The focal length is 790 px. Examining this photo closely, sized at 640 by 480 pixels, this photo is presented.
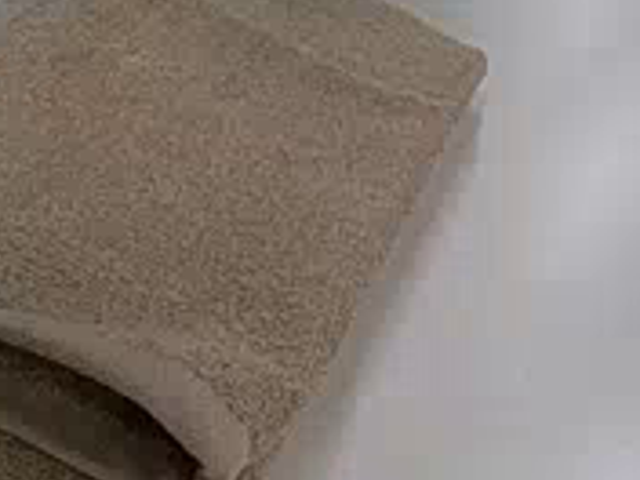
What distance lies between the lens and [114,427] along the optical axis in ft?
0.630

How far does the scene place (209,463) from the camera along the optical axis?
186 mm

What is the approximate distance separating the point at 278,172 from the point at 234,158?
17 mm

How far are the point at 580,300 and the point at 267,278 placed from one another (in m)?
0.133

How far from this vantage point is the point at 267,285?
0.251 meters

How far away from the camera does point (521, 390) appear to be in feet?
0.879

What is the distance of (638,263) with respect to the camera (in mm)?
353

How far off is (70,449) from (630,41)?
465 millimetres

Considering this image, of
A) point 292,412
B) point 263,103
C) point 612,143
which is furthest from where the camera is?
point 612,143

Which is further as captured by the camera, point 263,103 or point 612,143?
point 612,143

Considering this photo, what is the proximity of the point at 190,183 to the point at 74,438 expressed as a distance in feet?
0.360

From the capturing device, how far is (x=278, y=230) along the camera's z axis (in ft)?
0.886

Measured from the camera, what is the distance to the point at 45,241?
0.753 ft

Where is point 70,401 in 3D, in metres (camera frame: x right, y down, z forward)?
(-0.063, 0.041, 0.191)

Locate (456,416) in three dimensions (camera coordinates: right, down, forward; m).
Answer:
(0.041, 0.055, 0.248)

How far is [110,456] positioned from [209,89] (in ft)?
0.555

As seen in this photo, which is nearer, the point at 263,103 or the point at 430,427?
the point at 430,427

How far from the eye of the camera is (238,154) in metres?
0.291

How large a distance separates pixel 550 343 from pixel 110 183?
16.4 centimetres

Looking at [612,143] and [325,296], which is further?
[612,143]

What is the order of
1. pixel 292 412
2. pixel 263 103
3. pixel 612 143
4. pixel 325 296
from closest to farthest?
pixel 292 412, pixel 325 296, pixel 263 103, pixel 612 143

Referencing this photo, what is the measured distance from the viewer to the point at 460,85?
1.271 feet

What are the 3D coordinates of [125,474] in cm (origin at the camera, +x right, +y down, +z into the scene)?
(-4.8, 5.8, 18.6)
